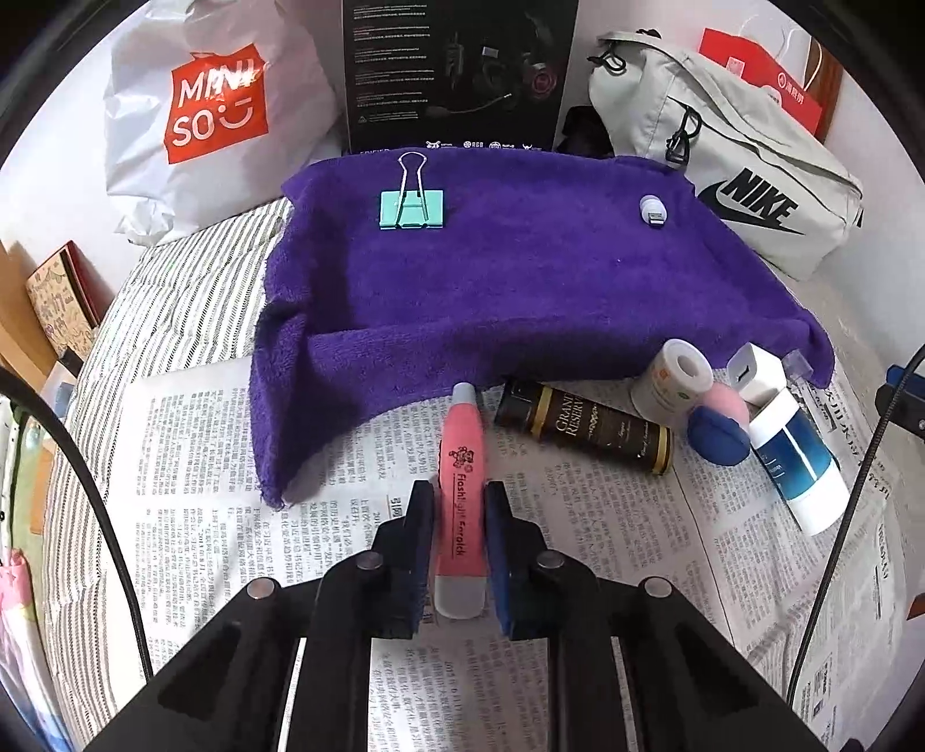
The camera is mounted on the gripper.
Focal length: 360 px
Set the gripper width for the pink pen seen at (459, 497): how wide is it? Give it in millimetres.
Answer:
14 millimeters
What's the spatial distance between the pink pen seen at (459, 497) and the fuzzy purple towel seen at (521, 288)? Give it in millimetres.
Answer:
120 millimeters
Depth to the fuzzy purple towel seen at (521, 288), please. Give it in millimetres.
Answer:
183 millimeters
